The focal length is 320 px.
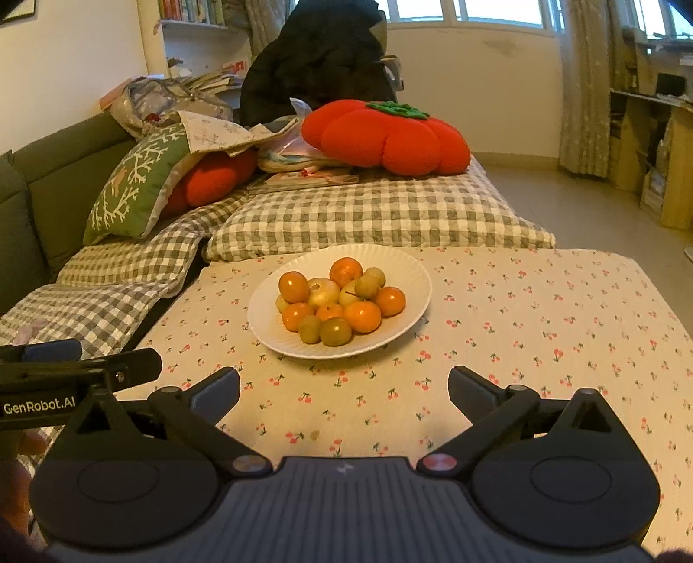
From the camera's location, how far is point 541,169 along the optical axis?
6.256ft

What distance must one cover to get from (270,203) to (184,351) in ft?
1.04

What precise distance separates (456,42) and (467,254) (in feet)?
6.92

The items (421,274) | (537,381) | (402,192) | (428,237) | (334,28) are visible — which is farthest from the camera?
(334,28)

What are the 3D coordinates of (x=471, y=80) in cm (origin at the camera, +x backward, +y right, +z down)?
(-174.7, 88.2, -147.9)

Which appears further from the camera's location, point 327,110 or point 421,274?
point 327,110

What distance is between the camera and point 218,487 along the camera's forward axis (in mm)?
47

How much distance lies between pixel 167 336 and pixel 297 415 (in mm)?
255

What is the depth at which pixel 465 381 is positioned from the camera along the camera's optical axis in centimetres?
11.4

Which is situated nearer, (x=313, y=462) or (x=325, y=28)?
(x=313, y=462)

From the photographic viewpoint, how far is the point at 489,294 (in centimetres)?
39.0

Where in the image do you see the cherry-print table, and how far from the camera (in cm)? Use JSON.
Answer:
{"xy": [541, 328], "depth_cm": 32.2}

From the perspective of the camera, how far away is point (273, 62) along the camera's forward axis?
3.480 feet

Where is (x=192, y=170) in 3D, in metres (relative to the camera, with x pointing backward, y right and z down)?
(-0.643, -0.346, -0.283)

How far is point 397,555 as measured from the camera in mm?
34

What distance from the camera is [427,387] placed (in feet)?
0.95

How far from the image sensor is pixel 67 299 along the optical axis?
0.46 metres

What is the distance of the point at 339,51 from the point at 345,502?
54.98 inches
